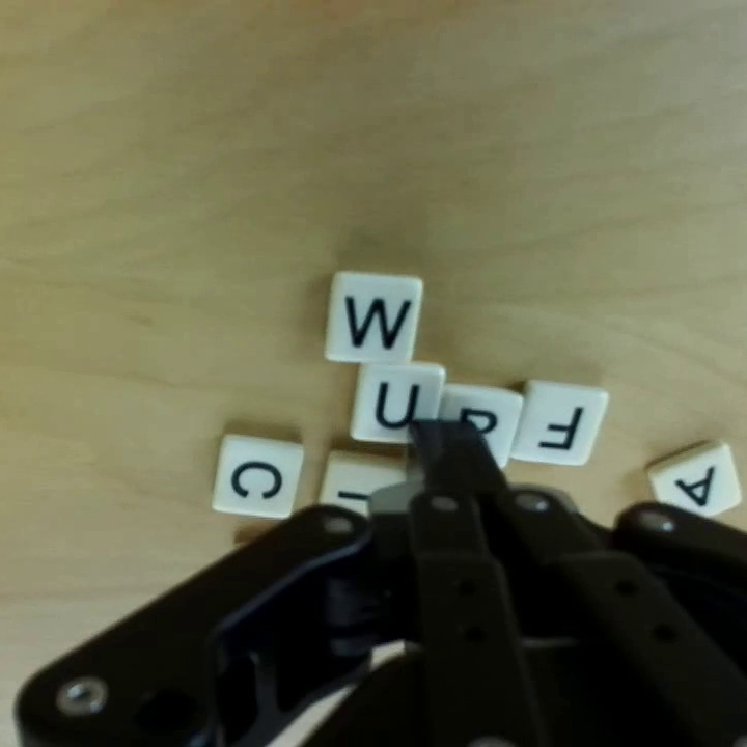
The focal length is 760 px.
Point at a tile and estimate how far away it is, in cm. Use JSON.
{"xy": [372, 299], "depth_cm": 15.5}
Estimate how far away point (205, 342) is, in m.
0.161
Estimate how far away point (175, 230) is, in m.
0.150
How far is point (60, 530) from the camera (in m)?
0.178
